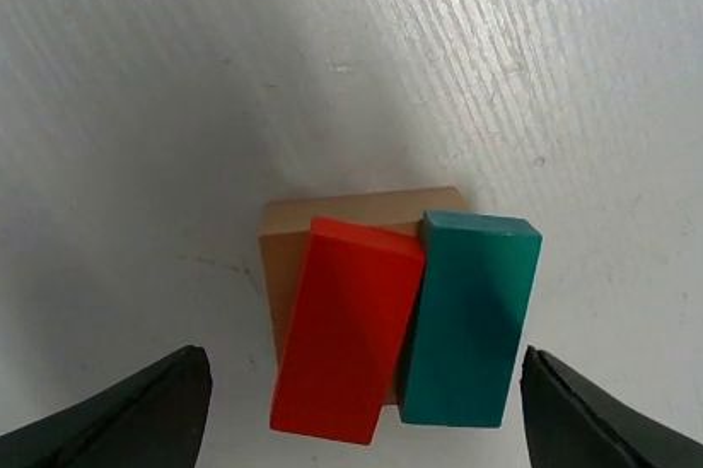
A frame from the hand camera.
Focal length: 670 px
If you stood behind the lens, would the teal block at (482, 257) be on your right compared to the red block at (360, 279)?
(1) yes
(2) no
(1) yes
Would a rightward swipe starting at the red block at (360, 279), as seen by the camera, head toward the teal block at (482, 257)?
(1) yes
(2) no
(1) yes
